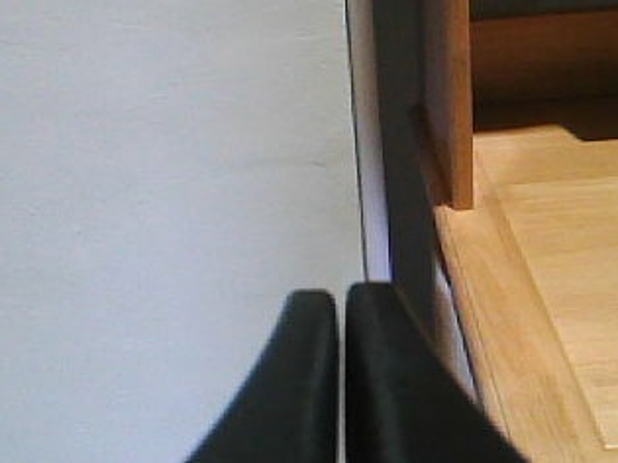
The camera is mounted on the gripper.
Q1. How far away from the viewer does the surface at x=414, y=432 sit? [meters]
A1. 0.09 meters

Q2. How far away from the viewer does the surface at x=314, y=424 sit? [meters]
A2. 0.09 meters

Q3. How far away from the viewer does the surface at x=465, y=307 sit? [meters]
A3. 0.58 meters

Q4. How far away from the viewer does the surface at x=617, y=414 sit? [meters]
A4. 0.47 meters

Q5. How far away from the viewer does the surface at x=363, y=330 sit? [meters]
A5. 0.11 meters

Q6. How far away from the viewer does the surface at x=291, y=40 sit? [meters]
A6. 0.66 meters

